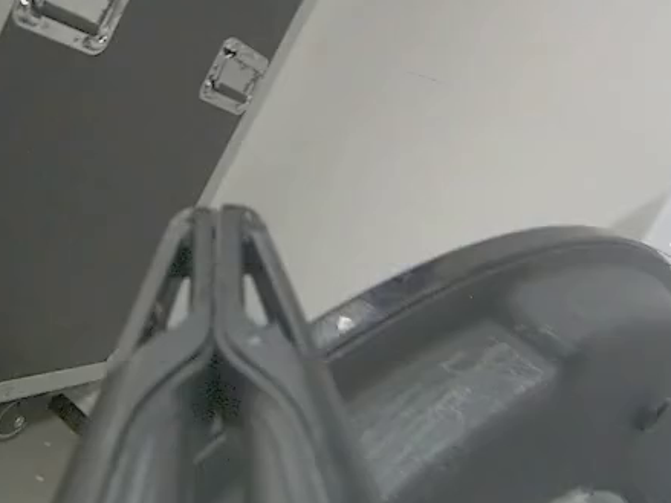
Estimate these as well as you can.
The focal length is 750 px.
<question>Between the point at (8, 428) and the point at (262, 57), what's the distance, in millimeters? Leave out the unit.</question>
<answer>761</answer>
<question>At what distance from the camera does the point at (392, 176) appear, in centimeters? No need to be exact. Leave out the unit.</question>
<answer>122</answer>
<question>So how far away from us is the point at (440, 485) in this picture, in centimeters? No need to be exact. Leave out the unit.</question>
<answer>19</answer>
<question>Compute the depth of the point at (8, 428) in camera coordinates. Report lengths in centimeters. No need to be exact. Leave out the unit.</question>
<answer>124</answer>
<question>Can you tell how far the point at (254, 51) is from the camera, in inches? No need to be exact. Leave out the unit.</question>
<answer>46</answer>
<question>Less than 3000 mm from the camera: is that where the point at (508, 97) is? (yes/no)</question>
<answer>Yes.</answer>
